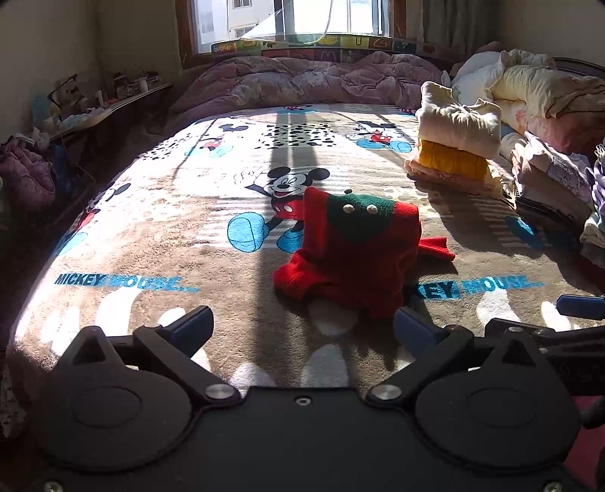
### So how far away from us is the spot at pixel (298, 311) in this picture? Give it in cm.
38.4 centimetres

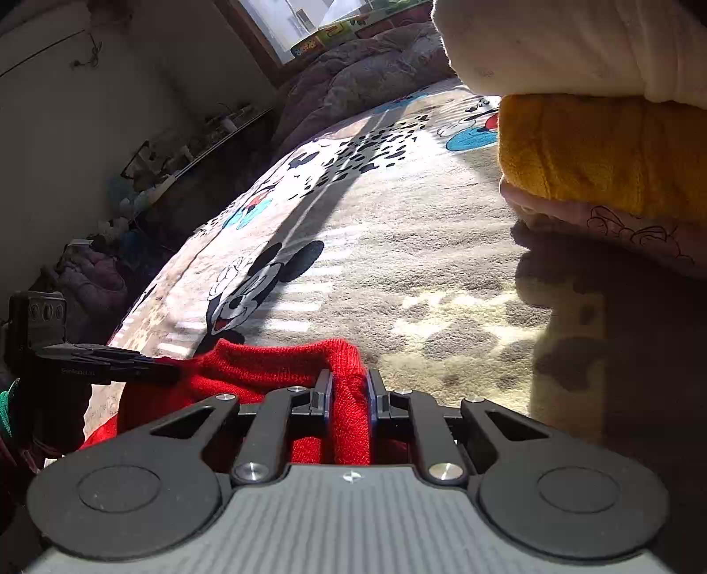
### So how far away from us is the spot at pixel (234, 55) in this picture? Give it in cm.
142.4 centimetres

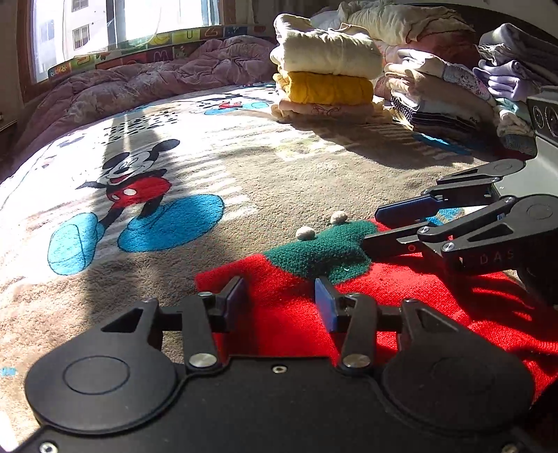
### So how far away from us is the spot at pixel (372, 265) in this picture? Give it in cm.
16.9 centimetres

